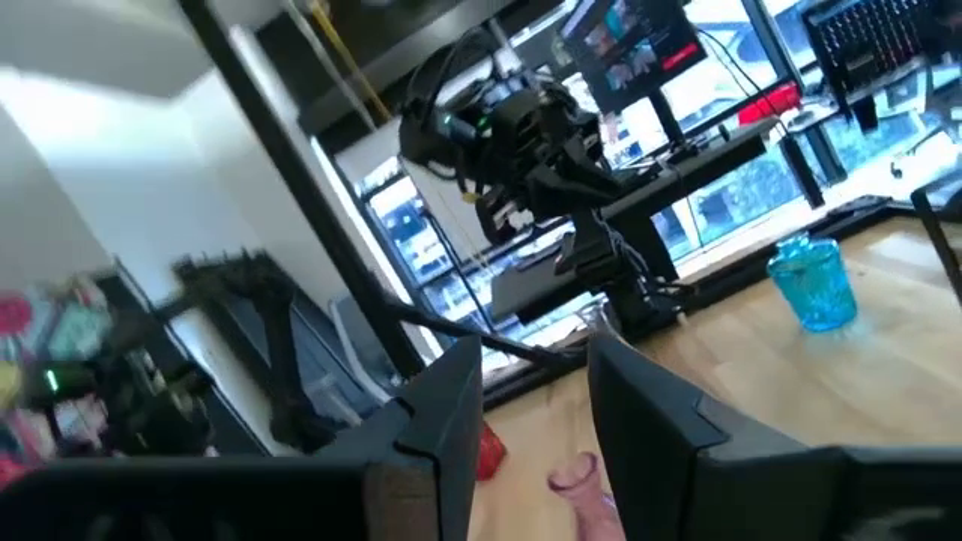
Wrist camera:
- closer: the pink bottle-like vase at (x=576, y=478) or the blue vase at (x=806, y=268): the pink bottle-like vase
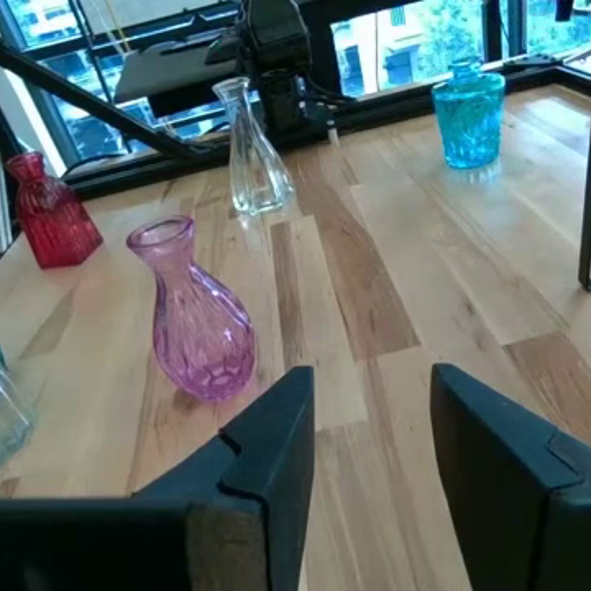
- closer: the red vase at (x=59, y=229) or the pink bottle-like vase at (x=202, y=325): the pink bottle-like vase
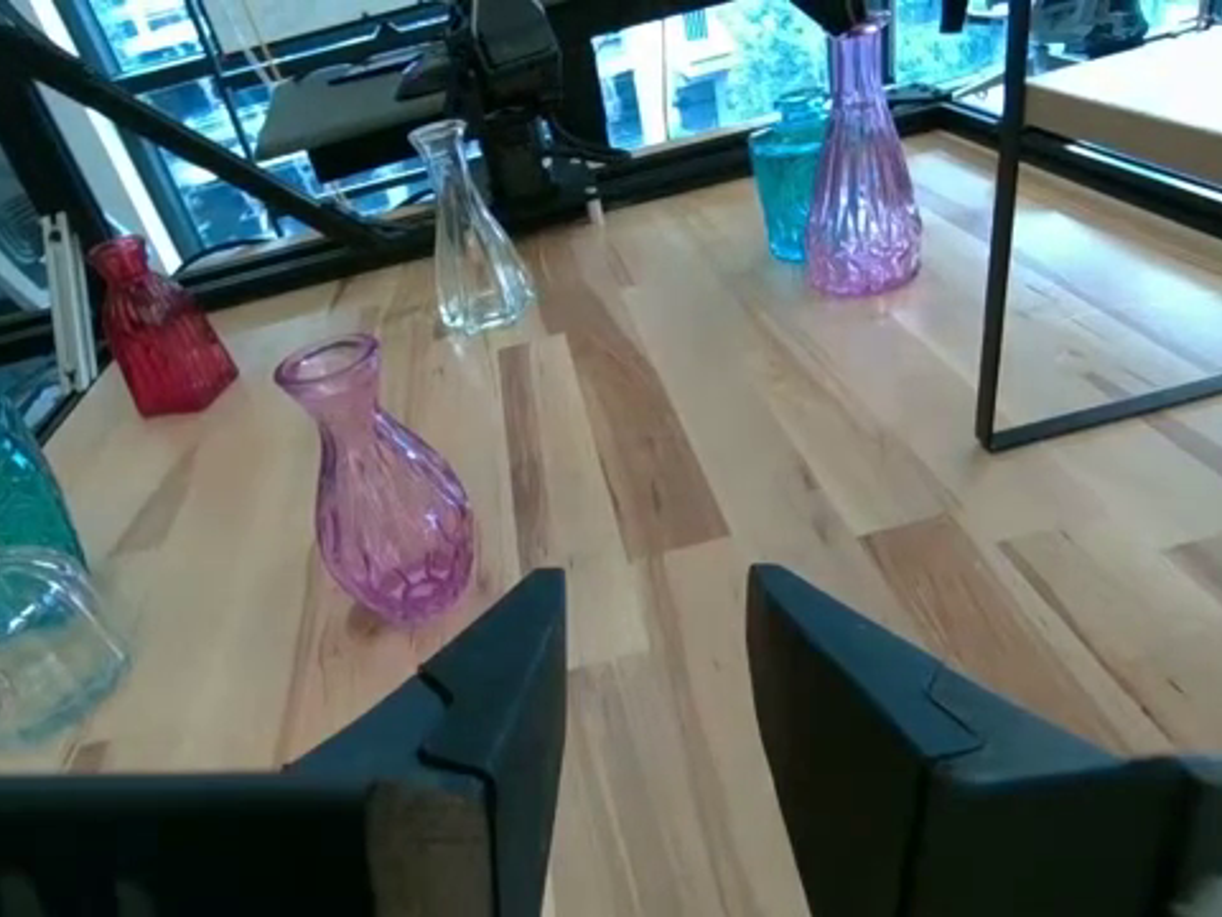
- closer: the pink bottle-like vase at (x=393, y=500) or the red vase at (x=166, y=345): the pink bottle-like vase
